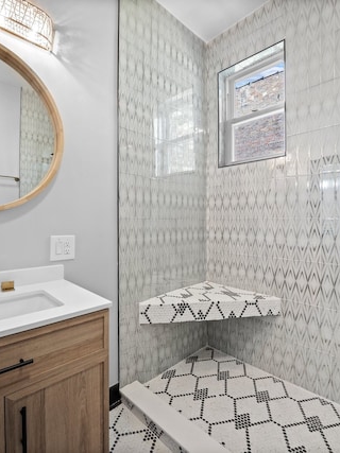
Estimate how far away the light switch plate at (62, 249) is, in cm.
143.8
